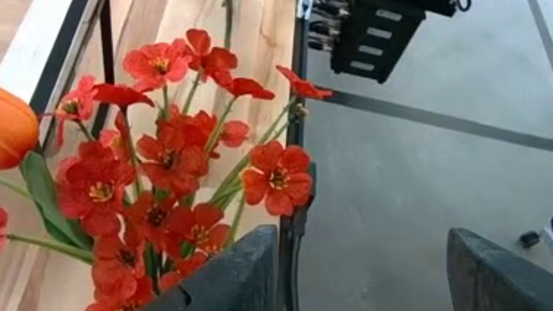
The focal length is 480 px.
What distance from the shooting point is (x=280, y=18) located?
2.372 feet

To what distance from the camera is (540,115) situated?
1.997 metres

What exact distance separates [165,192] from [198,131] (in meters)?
0.035

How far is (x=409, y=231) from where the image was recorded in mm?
1538

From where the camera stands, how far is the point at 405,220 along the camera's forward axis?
1.555 m

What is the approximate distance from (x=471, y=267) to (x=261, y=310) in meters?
0.040

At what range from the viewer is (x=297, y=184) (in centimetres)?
21.7

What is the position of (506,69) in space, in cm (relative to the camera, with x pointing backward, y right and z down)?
(-211.6, 107.2, -40.0)

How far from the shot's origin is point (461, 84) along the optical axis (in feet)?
6.512

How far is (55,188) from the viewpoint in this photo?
8.91 inches

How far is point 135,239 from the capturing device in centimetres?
22.4

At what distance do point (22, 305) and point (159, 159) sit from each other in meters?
0.282

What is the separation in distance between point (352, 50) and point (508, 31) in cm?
179.0

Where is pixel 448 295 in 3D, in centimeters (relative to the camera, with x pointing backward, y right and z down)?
(-143.8, 54.3, 44.2)

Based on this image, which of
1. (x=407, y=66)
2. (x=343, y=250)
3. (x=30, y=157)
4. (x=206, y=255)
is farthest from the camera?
(x=407, y=66)

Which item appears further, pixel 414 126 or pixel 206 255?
pixel 414 126

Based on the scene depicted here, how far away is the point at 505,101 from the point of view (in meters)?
1.991

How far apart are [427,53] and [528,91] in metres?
0.513

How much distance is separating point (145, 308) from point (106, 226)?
0.162 meters

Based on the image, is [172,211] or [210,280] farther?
[172,211]

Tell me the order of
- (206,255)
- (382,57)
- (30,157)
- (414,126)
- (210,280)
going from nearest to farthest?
(210,280), (30,157), (206,255), (382,57), (414,126)

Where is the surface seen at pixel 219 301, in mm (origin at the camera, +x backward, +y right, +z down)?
(-70, -8, 21)

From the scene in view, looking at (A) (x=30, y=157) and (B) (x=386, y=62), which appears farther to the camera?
(B) (x=386, y=62)
